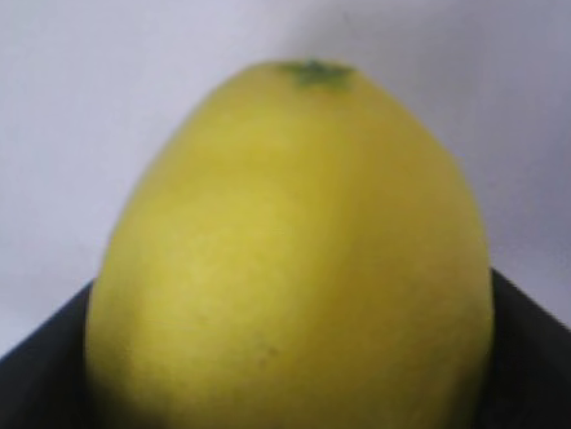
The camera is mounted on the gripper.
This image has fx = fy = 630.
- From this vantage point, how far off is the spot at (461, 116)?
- Approximately 5.7 in.
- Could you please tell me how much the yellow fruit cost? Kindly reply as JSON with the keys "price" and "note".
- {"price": null, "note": "The price can't be told from the photo."}
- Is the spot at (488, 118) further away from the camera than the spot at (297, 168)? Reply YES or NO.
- YES.
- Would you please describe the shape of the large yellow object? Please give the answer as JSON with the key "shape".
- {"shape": "rounded oval, narrowing towards the top"}
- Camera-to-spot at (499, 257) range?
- Approximately 6.6 in.
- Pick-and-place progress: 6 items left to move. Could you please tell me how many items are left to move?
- 6 items
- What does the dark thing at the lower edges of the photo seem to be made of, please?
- Possibly rubber or plastic, but it's too blurry to be sure.
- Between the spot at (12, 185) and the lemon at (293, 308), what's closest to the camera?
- The lemon at (293, 308).
